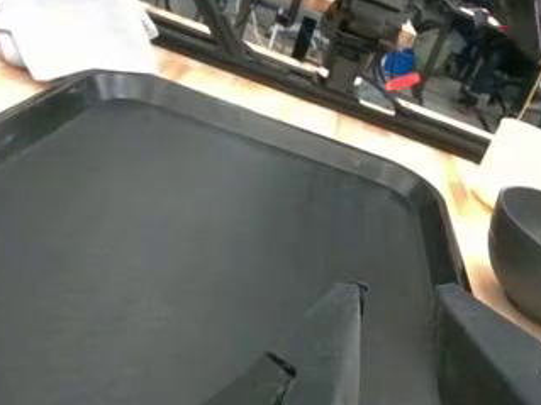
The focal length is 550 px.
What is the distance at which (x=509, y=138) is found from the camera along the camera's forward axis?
60.8 centimetres

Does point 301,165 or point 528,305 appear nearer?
point 528,305

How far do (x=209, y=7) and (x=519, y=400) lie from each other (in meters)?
0.70

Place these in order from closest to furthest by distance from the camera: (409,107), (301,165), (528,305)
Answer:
(528,305)
(301,165)
(409,107)

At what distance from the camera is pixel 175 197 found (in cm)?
42.6

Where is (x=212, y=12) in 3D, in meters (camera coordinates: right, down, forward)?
(-0.067, -0.233, 0.706)

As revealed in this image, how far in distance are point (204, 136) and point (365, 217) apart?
170 millimetres

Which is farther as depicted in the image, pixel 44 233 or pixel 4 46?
pixel 4 46

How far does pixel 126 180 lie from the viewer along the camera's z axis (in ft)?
1.40

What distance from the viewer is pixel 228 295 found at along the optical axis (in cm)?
34.6

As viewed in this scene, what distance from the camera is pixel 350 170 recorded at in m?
0.57

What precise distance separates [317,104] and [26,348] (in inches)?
20.52

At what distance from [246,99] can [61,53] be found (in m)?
0.20

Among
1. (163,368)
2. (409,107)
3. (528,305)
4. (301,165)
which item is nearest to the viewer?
(163,368)

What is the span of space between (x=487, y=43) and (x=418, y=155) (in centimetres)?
411.6

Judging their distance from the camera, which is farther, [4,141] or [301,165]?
[301,165]

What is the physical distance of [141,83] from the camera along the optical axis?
56.2cm

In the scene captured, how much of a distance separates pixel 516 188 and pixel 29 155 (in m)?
0.38

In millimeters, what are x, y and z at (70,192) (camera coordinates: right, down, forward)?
(-131, -6, 391)

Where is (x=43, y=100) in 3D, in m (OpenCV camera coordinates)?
(-0.167, -0.076, 0.445)

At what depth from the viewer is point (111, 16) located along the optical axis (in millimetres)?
556

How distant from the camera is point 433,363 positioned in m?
0.34

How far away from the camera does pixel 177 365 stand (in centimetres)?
28.6
